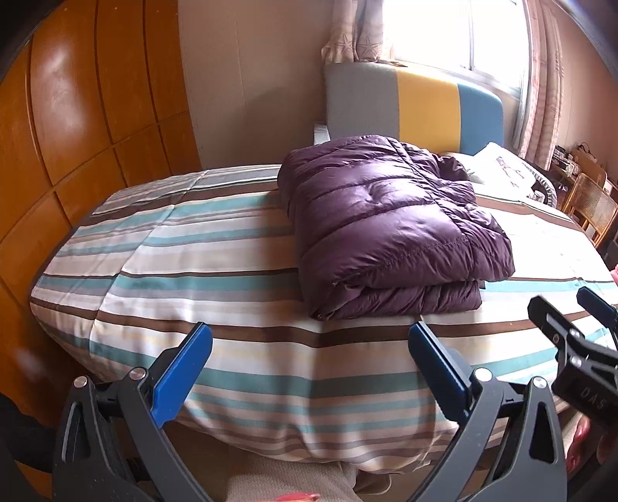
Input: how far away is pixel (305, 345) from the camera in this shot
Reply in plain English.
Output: Pixel (305, 345) is at a depth of 0.207 m.
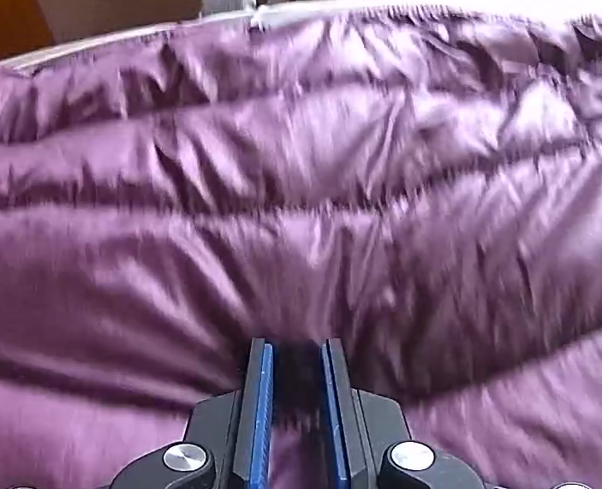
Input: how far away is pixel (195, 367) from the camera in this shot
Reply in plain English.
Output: Pixel (195, 367) is at a depth of 0.126 m.
